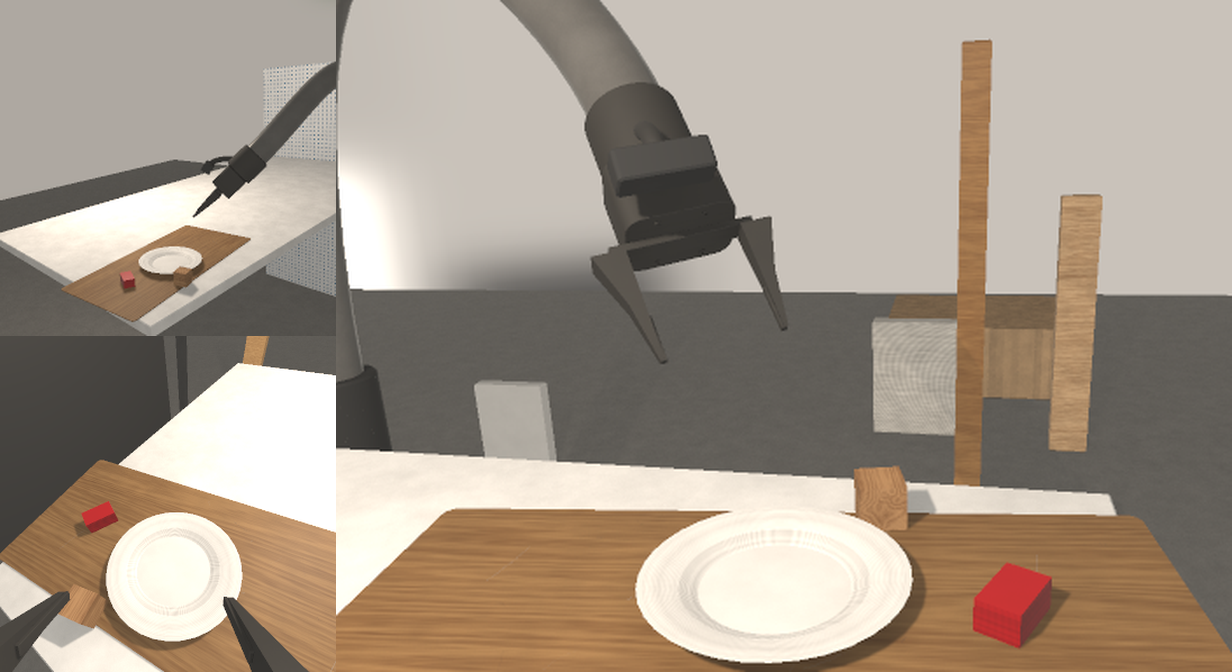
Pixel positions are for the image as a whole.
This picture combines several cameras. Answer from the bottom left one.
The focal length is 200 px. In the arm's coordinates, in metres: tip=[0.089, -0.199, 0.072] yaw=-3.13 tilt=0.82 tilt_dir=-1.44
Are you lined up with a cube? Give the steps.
Cube: at (83, 607)
Spot straight below the gripper: (170, 629)
Gap right in the image ≈ -0.092 m
Gap up in the image ≈ 0.018 m
Image right, in the arm's axes = (cos(yaw), sin(yaw)) = (cos(-3.13), sin(-3.13)) = (-1.000, -0.012)
Image up, in the arm's axes = (-sin(yaw), cos(yaw)) = (0.012, -1.000)
Move = gap right × image right + gap up × image up = -0.092 × (-1.000, -0.012) + 0.018 × (0.012, -1.000) = (0.092, -0.017) m
Goal = tip + move = (0.089, -0.199) + (0.092, -0.017) = (0.181, -0.216) m
Length of the move = √(0.092² + (-0.017)²) = 0.094 m
Lined up (within 0.02 m)? 0.094 ≥ 0.02, so no
